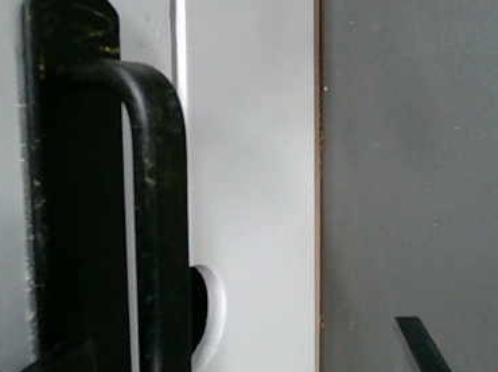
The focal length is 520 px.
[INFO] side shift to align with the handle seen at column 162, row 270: 1.7 cm left
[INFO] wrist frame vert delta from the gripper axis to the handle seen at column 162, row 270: 3.8 cm up
